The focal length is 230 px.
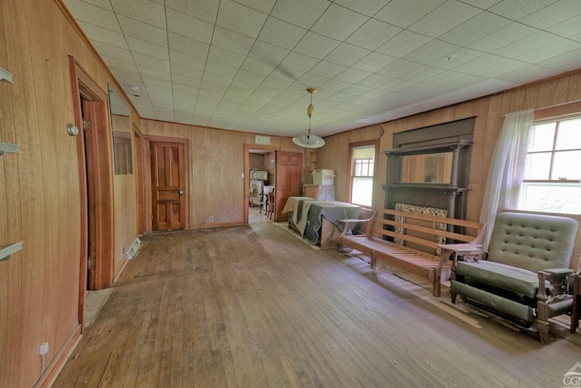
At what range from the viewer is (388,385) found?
145 centimetres

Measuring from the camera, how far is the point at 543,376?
1530mm

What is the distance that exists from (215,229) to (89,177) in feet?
11.1

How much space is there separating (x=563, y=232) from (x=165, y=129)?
644cm

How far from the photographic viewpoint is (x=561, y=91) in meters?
2.41

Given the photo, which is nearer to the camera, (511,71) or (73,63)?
(73,63)

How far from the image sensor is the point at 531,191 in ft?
8.77

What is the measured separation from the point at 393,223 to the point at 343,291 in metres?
1.51

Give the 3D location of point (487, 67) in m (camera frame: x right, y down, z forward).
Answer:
(1.99, -1.27, 2.33)

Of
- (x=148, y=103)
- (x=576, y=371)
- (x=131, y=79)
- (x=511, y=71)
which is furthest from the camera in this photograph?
(x=148, y=103)

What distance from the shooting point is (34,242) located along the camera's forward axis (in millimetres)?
1296

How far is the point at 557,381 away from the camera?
1493mm

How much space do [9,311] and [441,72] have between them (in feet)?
12.3

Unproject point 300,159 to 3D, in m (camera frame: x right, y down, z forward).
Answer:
(0.28, -1.01, 6.80)

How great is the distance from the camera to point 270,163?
10.1 meters

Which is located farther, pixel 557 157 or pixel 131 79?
pixel 131 79

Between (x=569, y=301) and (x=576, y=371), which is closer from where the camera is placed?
(x=576, y=371)

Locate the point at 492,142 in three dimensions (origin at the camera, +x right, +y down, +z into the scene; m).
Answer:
(2.62, -0.67, 2.98)

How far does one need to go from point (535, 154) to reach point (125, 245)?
539 cm

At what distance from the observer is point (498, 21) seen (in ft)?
5.42

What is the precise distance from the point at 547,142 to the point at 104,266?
5188mm

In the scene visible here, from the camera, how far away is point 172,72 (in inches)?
107

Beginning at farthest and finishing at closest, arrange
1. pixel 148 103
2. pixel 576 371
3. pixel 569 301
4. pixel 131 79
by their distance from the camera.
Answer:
pixel 148 103, pixel 131 79, pixel 569 301, pixel 576 371
